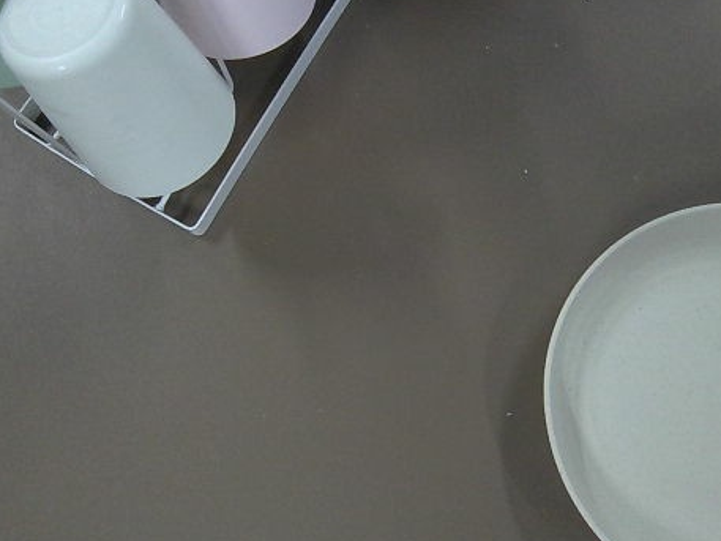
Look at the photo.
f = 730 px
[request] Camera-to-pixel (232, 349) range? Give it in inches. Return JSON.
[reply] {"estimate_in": 16.0}
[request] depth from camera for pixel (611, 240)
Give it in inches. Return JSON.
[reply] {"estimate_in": 15.7}
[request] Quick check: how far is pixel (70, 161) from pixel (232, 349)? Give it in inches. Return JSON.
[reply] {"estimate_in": 5.8}
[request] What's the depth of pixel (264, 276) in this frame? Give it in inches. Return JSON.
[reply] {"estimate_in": 16.2}
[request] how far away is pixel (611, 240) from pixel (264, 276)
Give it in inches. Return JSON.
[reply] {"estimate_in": 7.5}
